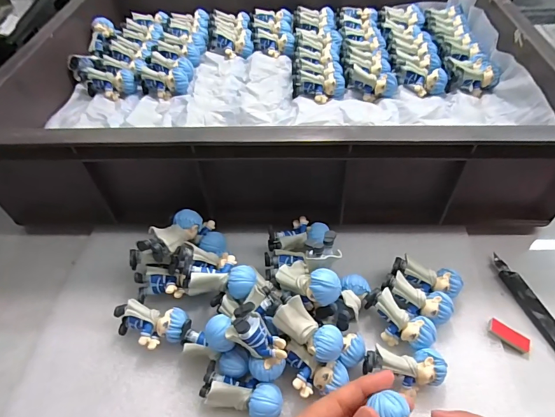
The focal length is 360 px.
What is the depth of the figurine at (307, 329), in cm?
28.2
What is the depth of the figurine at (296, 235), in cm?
37.2
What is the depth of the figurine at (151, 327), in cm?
31.5
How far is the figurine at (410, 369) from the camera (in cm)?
28.7
